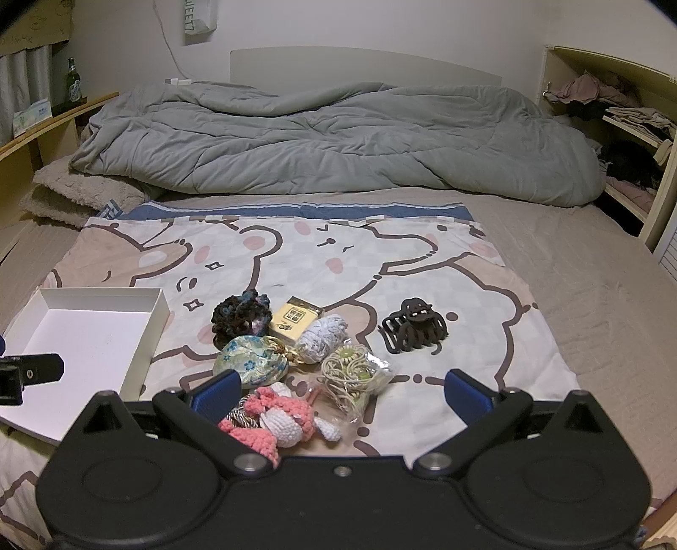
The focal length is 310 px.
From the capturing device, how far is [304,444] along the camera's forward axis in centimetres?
31.1

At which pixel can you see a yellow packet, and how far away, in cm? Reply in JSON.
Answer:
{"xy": [292, 324], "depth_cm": 41.7}

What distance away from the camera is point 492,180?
2.702ft

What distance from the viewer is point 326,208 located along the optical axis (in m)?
0.716

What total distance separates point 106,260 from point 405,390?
63.7 centimetres

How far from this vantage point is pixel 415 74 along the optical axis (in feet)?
3.389

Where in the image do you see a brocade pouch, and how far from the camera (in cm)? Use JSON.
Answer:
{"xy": [252, 360], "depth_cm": 34.2}

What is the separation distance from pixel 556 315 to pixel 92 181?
3.742 ft

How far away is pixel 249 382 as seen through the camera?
1.078 feet

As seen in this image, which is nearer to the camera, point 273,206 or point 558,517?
point 558,517

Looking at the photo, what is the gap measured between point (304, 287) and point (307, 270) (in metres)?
0.041

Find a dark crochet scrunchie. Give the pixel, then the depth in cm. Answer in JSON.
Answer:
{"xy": [241, 315], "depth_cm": 39.3}

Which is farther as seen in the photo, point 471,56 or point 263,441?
point 471,56

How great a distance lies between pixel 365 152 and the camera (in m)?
0.801

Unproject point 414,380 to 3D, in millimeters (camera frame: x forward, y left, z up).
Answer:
(380, -86, -109)

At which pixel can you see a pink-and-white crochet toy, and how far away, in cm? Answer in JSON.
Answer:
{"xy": [279, 417], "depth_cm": 29.1}

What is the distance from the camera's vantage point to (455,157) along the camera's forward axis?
81.2 centimetres

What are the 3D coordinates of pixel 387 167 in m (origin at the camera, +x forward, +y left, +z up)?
(0.806, -0.115, 0.344)

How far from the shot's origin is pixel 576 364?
40.1cm

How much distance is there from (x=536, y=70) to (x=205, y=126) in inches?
56.82

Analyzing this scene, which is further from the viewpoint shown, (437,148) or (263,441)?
(437,148)
